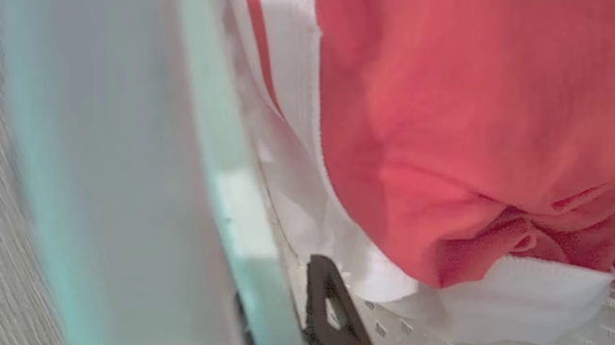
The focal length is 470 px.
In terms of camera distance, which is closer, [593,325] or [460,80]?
[460,80]

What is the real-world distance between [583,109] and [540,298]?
0.284 ft

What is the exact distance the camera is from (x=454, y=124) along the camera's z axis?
0.16 metres

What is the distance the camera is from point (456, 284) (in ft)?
0.61

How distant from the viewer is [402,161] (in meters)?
0.16

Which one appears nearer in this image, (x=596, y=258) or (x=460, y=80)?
(x=460, y=80)

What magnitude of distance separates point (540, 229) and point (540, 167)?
0.142 ft

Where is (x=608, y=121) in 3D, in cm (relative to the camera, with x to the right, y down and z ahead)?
(10.8, -1.8, 16.8)

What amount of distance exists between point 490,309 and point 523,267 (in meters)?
0.02

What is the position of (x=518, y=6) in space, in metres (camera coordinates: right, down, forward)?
(0.069, -0.054, 0.156)

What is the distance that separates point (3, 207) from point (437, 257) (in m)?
0.22

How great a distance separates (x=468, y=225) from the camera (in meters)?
0.17

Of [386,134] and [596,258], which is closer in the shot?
[386,134]

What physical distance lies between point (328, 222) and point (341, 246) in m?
0.01

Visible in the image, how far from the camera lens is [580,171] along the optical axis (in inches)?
6.80

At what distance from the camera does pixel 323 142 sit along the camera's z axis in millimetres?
152

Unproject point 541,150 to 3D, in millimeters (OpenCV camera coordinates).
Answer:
(84, -8, 168)

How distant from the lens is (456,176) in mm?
167

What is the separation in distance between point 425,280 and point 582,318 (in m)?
0.09

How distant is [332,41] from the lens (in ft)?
0.49

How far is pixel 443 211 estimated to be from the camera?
0.17 meters
